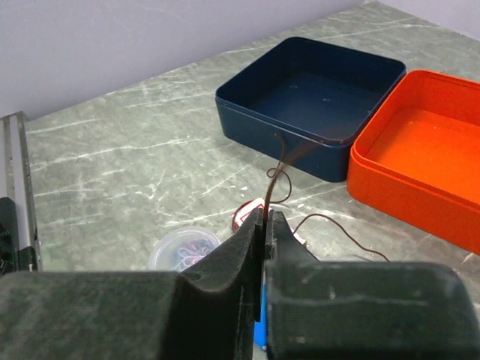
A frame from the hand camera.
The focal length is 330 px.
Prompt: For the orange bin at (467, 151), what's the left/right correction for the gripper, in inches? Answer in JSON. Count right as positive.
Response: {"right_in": 8.8}

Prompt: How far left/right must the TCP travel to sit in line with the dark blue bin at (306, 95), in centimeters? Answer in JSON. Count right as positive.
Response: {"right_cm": 4.2}

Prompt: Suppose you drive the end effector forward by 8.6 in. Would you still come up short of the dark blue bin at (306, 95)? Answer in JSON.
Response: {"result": true}

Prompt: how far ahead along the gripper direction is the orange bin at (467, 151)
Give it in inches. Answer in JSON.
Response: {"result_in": 7.3}

